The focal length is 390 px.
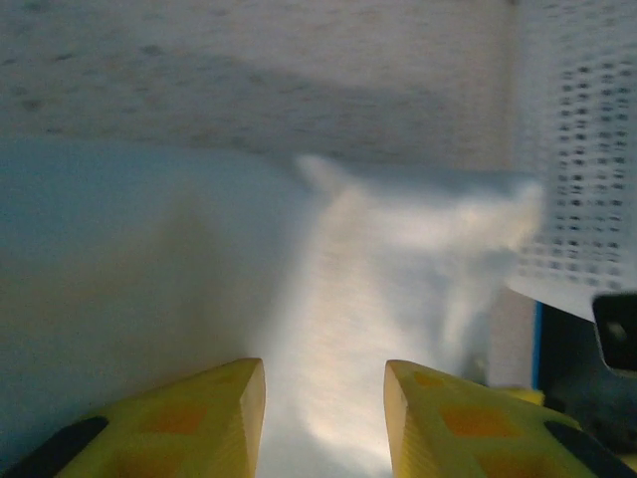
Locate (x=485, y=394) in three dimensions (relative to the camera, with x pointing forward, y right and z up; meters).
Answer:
(0.071, 0.031, -0.029)

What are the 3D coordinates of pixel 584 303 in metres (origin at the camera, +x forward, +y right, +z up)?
(0.308, 0.214, -0.052)

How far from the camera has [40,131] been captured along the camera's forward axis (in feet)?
0.316

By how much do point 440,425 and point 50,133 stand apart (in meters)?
0.111

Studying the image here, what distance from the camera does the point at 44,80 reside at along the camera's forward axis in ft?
0.316

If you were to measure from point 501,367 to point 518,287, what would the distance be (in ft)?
0.310

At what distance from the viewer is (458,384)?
76mm

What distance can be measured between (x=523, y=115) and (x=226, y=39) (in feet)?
1.005

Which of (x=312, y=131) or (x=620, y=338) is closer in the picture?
(x=312, y=131)

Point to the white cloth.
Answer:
(398, 260)

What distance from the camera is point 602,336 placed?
0.678 ft

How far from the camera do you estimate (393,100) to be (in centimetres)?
21.7

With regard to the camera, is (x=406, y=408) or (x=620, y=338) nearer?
(x=406, y=408)

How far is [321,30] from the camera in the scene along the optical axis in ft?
0.561

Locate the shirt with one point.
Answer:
(348,269)

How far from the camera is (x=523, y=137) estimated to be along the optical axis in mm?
348

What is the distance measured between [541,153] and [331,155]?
24.3 cm

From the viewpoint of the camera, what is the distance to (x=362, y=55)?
0.636 ft
